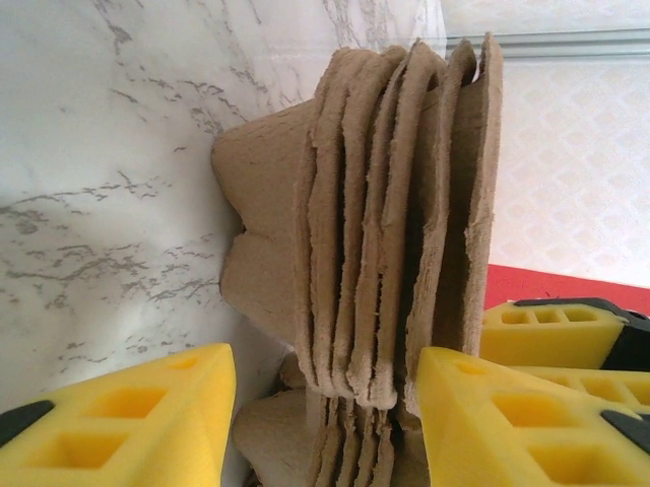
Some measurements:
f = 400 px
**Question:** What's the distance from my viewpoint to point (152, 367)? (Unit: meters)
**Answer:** 0.077 m

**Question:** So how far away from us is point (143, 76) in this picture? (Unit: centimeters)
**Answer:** 9.4 cm

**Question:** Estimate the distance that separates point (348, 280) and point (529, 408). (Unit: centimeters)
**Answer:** 4.5 cm

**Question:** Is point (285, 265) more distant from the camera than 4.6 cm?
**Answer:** Yes

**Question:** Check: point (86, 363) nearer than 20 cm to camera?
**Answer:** Yes

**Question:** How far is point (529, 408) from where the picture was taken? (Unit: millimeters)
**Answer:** 70 mm

